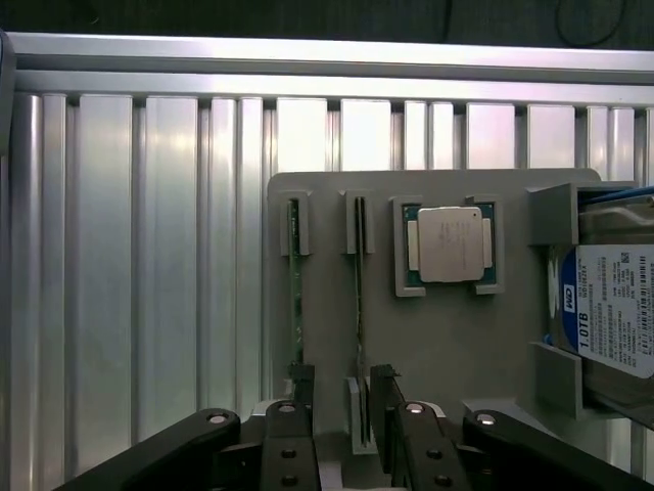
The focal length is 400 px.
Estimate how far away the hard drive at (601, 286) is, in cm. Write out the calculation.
Physical size ≈ 10.2 cm
Opposite edges: (601, 199), (601, 403)
Size in the image = 403 − 199 = 204 px
Depth = focal length × physical size ÷ size in the image = 400 × 10.2 ÷ 204 = 20.0 cm
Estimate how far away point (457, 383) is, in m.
0.245
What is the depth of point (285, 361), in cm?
24.3
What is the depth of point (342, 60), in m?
0.250
